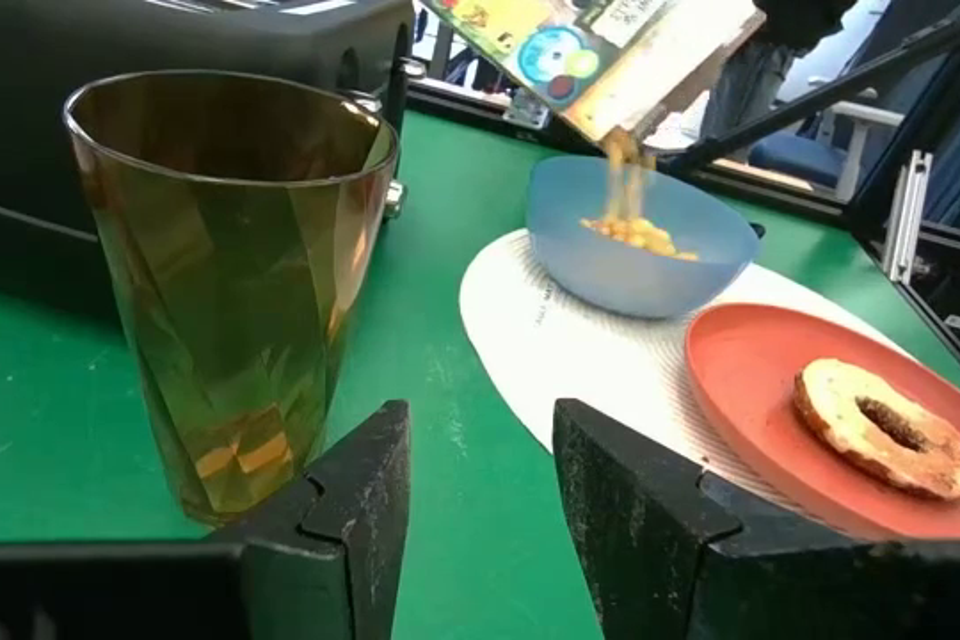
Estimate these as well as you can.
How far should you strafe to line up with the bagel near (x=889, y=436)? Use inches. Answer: Right 10.9 inches.
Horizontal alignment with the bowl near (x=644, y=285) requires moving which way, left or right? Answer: Right.
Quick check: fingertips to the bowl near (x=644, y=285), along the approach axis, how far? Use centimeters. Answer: About 26.9 centimeters.
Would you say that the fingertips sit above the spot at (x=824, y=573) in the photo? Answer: Yes.
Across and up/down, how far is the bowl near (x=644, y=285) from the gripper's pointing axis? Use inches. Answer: Right 5.1 inches; down 1.9 inches.
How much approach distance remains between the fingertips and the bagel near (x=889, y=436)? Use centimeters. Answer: About 21.5 centimeters.
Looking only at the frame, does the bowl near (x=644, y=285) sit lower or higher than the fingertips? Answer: Higher.
